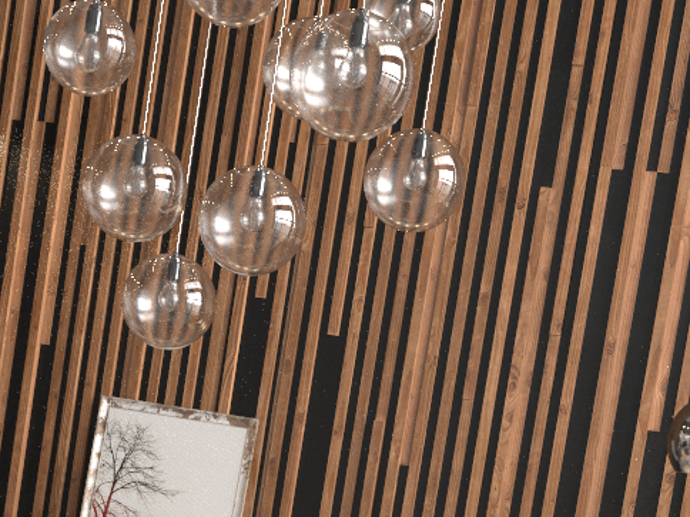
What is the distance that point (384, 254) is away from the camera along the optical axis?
5.21 metres

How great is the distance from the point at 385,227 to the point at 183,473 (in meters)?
1.33

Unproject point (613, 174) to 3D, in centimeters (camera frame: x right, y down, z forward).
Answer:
(103, -31, 507)

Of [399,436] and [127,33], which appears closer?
[127,33]

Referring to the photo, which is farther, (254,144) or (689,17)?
(254,144)

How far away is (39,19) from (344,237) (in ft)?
5.68

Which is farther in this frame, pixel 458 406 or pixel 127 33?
pixel 458 406

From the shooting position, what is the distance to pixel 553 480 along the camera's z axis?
489 centimetres

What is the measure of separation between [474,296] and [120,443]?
162 cm

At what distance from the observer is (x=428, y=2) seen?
273cm

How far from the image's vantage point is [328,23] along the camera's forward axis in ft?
7.89

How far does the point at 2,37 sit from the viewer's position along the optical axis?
5765mm

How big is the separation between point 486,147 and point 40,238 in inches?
78.3

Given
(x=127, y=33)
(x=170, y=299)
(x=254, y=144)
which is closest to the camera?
(x=127, y=33)

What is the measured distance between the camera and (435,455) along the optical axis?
16.5 ft

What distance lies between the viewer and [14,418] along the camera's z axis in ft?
18.1

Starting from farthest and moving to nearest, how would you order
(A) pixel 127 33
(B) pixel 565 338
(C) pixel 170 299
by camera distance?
1. (B) pixel 565 338
2. (C) pixel 170 299
3. (A) pixel 127 33

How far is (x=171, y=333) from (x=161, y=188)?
0.42 meters

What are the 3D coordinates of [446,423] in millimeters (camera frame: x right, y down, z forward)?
(412, 662, 5038)

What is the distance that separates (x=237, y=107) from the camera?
548 centimetres

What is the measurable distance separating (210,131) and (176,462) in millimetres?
1414

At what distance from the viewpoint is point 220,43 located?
18.1ft

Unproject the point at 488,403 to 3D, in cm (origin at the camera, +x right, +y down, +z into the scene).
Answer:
(57, 58, 500)
